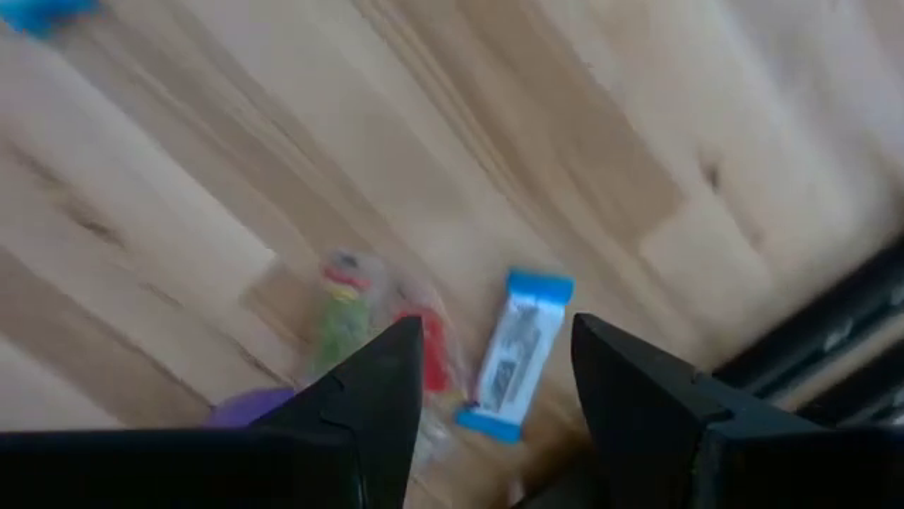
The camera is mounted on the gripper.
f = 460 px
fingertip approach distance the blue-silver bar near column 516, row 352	102 millimetres
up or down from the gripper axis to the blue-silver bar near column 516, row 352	Down
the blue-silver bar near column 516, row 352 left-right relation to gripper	Right
